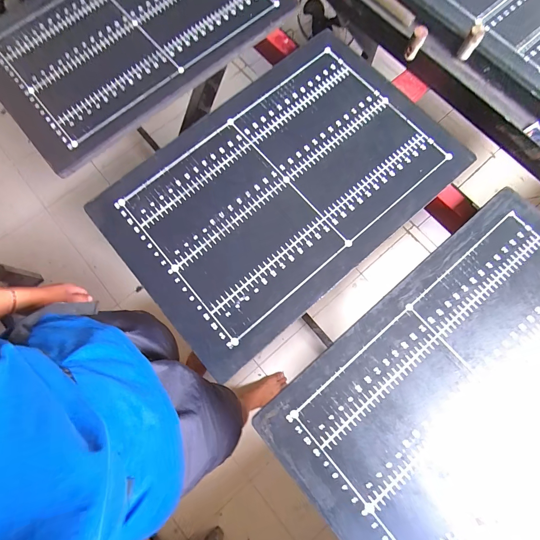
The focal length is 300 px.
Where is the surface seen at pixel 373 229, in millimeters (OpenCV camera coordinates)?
(178, -70, 519)

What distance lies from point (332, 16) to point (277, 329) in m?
1.688

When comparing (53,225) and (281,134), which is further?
(53,225)

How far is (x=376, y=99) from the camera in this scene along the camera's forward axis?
576 mm

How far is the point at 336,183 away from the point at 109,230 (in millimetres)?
411

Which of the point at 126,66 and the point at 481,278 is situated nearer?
the point at 481,278

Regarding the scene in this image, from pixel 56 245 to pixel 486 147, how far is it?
2258 millimetres

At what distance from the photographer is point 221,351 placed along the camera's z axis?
0.480m

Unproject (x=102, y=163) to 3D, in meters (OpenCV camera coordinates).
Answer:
(-0.938, -0.595, 1.687)

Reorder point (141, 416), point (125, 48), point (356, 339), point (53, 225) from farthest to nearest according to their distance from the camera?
point (53, 225)
point (125, 48)
point (356, 339)
point (141, 416)

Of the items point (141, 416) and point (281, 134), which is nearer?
point (141, 416)

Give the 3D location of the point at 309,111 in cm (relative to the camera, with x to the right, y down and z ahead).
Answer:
(7.5, -30.3, 57.6)

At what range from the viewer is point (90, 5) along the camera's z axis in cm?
67.5

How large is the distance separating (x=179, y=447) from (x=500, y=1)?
1041mm

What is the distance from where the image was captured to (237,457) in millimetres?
1239

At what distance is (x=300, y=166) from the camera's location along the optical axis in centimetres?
55.2

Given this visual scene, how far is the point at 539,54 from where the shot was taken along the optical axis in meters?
0.598

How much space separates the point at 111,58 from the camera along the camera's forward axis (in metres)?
0.636

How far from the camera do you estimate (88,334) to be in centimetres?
46.3

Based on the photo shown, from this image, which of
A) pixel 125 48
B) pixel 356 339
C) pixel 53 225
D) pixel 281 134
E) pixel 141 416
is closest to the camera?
pixel 141 416

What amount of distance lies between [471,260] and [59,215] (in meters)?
1.824

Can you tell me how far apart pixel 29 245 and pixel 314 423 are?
1.871 metres

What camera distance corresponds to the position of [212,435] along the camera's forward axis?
1.815 feet
